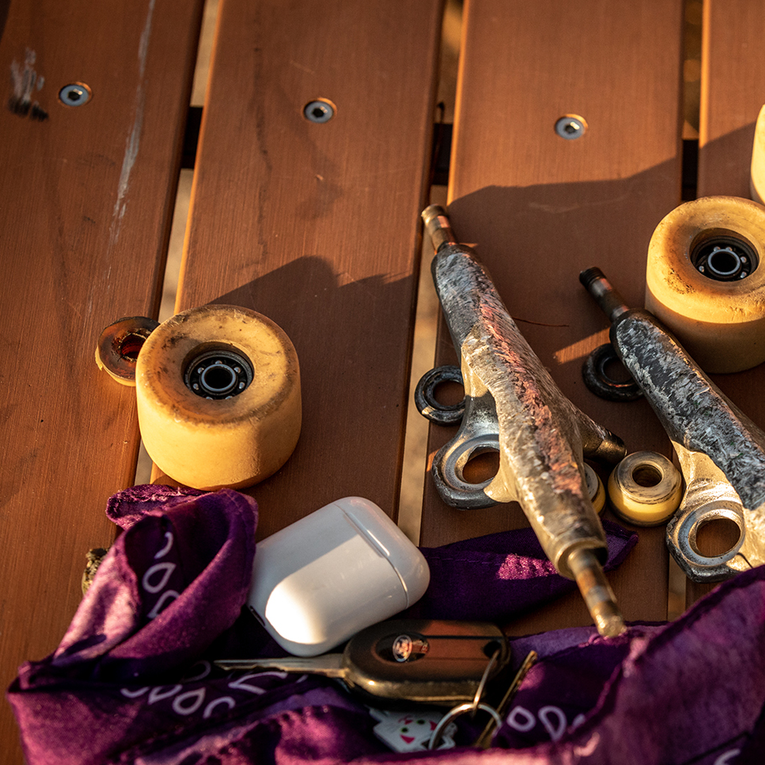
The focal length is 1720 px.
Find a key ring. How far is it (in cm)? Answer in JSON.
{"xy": [468, 707], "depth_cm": 53.0}
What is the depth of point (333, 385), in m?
0.62
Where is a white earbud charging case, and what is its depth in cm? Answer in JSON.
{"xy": [335, 576], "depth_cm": 54.8}
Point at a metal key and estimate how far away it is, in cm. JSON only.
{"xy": [405, 661], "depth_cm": 53.6}
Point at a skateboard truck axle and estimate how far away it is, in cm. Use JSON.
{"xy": [517, 425], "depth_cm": 56.1}
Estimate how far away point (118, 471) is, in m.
0.60
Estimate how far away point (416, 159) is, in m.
0.67
